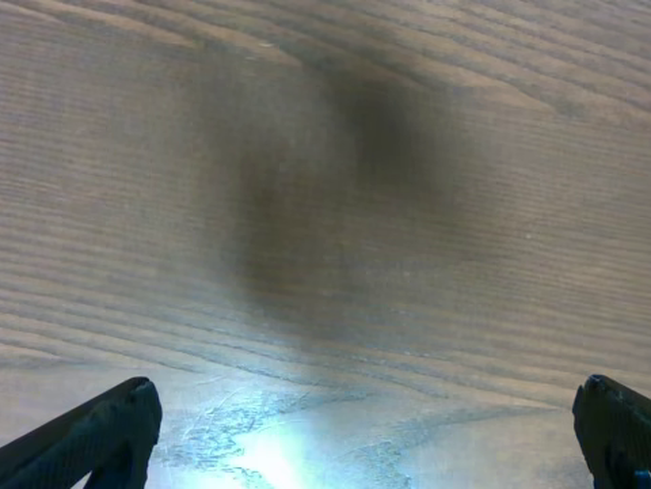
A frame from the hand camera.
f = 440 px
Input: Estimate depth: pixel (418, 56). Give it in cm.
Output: Roughly 26.7 cm.
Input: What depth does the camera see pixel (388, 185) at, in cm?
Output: I'd estimate 25.5 cm.
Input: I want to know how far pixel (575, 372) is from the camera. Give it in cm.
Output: 24.3 cm from the camera.
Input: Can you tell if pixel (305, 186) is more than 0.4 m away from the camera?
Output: No
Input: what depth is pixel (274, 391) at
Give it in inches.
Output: The camera is 9.3 in from pixel (274, 391).
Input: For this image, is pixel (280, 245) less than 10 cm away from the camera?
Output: No
